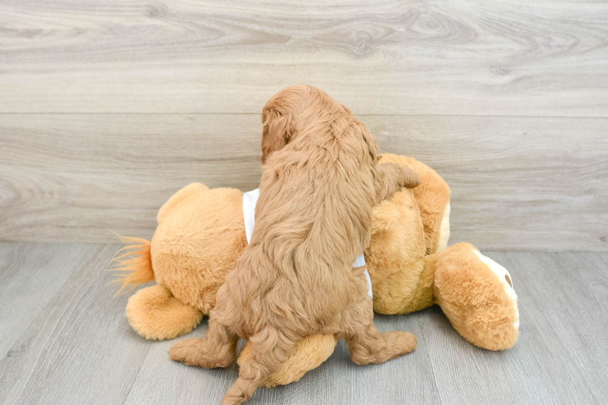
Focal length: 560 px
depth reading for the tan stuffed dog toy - 603 millimeters
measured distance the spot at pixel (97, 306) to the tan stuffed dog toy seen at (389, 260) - 353 millimeters
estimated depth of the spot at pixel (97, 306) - 668 millimeters
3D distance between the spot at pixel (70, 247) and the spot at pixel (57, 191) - 84 millimeters
